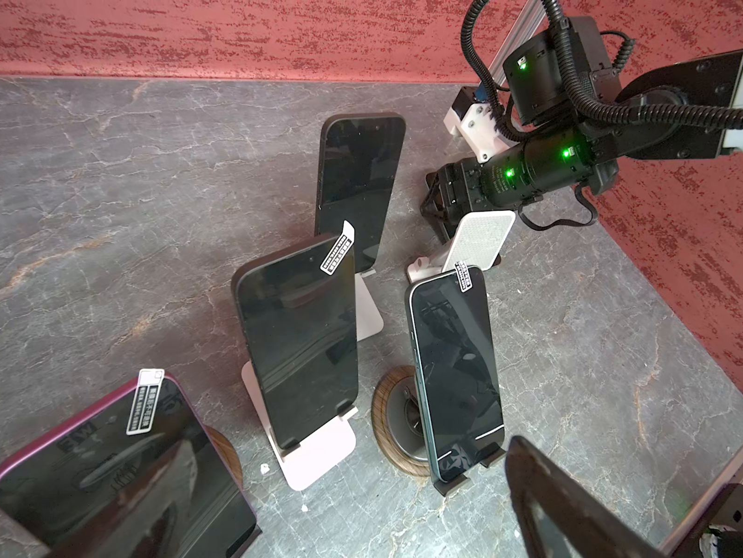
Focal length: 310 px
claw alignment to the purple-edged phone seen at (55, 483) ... Left 0.12 metres and down 0.04 metres.
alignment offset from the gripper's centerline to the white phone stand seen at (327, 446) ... Left 0.02 metres and down 0.16 metres.
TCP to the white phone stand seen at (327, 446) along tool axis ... 0.12 metres.
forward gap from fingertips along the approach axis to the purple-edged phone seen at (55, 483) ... 0.02 metres.
